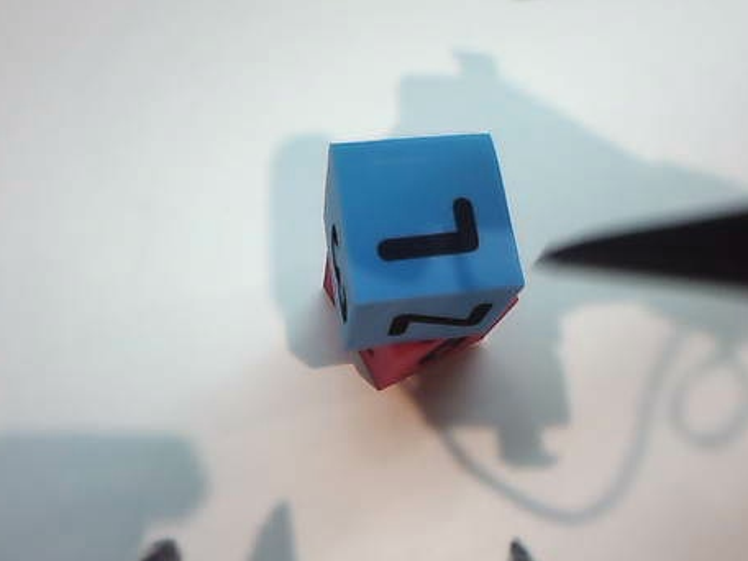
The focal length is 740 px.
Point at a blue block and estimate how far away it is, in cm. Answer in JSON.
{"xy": [424, 263], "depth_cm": 21.2}
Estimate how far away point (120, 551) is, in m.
0.264
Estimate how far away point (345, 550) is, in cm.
27.6
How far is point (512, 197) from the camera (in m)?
0.342
